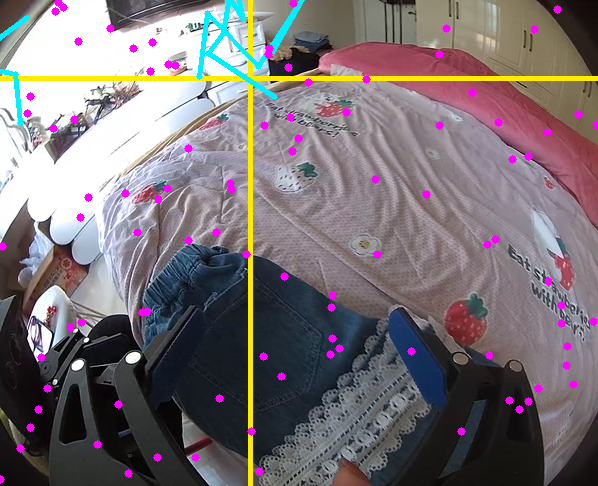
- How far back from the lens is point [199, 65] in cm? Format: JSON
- {"answer_cm": 93.8}
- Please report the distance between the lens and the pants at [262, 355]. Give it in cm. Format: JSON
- {"answer_cm": 18.7}
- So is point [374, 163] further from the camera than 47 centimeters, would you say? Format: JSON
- {"answer": false}
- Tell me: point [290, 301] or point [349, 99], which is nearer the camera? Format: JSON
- {"answer": "point [290, 301]"}
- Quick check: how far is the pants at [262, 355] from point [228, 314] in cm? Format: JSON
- {"answer_cm": 4.8}
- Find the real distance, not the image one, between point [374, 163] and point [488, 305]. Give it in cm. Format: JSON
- {"answer_cm": 26.8}
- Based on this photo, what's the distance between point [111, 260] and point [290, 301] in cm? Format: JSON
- {"answer_cm": 32.2}
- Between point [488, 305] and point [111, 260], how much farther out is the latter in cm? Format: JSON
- {"answer_cm": 10.3}
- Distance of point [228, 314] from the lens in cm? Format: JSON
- {"answer_cm": 18.4}
